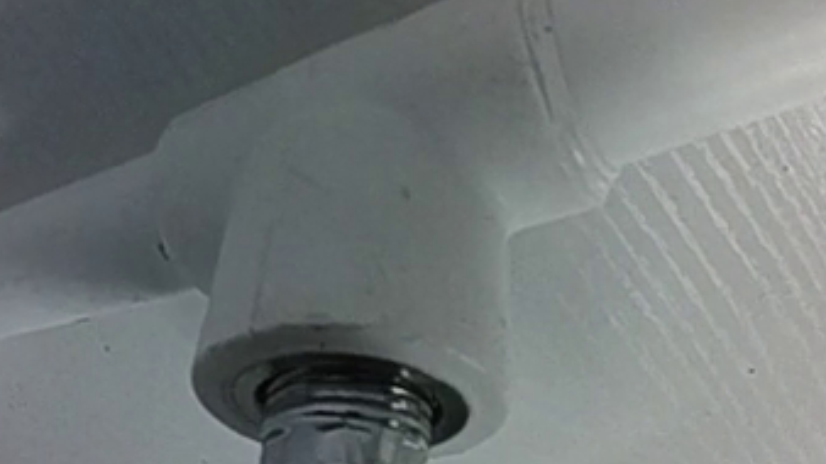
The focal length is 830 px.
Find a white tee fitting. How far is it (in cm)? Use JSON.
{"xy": [345, 199], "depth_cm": 9.3}
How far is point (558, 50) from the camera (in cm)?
9.8
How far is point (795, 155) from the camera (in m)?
0.118
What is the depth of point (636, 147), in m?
0.099
